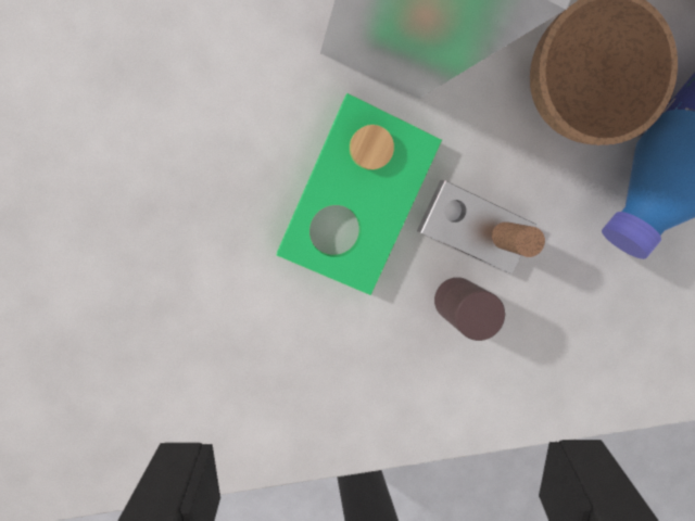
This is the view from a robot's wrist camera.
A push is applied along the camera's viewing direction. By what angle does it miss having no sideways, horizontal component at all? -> 11 degrees
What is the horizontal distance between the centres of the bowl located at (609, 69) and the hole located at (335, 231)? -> 0.177 m
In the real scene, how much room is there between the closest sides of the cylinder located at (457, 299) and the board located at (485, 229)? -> 0.015 m
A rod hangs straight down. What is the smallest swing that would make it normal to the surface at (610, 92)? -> 46 degrees
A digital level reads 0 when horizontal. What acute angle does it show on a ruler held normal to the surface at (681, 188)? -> 57 degrees
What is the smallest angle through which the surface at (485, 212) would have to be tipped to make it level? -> 0 degrees
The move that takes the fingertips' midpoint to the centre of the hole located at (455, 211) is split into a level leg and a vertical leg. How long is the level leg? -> 0.095 m
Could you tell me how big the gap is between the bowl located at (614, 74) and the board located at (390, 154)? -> 0.056 m
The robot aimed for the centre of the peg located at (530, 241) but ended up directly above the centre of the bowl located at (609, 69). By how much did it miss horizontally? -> 0.105 m
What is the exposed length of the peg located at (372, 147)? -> 0.007 m
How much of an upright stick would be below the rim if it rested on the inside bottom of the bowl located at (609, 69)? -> 0.036 m
